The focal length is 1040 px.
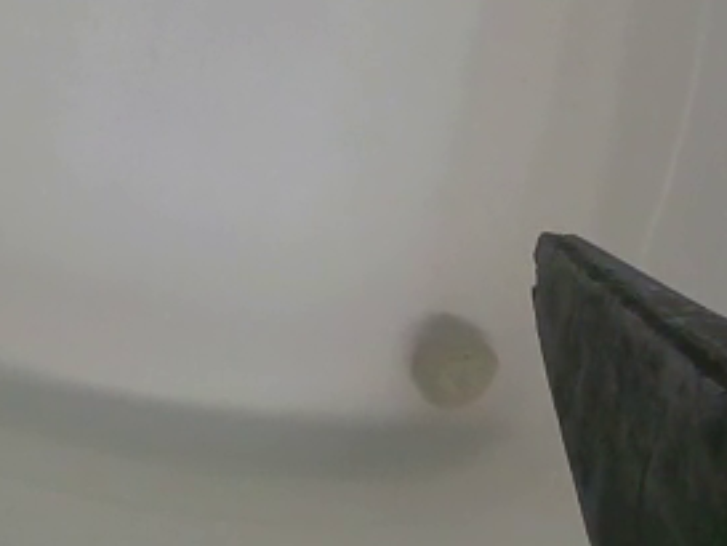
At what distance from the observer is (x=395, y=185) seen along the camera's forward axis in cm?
41.5

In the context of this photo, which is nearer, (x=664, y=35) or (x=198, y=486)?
(x=198, y=486)

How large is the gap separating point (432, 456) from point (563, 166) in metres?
0.130

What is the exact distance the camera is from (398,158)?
0.414 meters

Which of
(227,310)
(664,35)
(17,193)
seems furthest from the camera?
(664,35)

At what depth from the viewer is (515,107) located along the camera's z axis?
1.417 ft

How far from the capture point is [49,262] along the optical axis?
1.208ft

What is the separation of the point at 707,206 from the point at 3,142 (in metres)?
0.257

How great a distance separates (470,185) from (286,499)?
142 millimetres

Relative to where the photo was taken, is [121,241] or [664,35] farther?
[664,35]

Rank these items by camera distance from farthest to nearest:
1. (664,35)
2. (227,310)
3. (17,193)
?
(664,35)
(227,310)
(17,193)

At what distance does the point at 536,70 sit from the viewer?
43.4cm

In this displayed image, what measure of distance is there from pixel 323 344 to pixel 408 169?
7.7 centimetres

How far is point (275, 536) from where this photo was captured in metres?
0.382

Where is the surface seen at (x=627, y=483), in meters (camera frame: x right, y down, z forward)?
(0.029, 0.023, 0.123)

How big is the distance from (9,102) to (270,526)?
0.180 metres

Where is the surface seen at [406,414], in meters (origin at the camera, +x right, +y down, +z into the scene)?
(0.016, 0.054, 0.421)

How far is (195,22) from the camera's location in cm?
38.1

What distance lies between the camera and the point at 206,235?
0.388 meters

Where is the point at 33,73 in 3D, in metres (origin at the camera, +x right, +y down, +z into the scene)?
(-0.120, -0.072, 0.361)

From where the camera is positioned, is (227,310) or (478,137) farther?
(478,137)

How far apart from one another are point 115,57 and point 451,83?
0.447 feet

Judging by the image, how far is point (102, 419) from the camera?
0.379 meters
